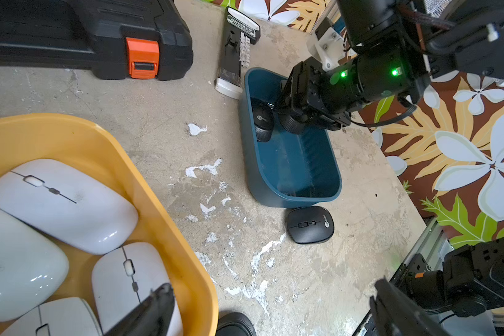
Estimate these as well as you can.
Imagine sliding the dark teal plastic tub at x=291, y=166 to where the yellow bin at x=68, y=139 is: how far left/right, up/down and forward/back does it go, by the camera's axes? left by 0.232 m, up by 0.015 m, back by 0.204 m
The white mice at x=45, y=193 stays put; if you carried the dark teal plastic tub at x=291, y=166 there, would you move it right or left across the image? left
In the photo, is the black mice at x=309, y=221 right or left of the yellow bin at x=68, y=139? right
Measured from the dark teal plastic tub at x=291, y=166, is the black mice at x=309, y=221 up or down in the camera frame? down
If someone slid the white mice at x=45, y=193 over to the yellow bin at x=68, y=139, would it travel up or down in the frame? up
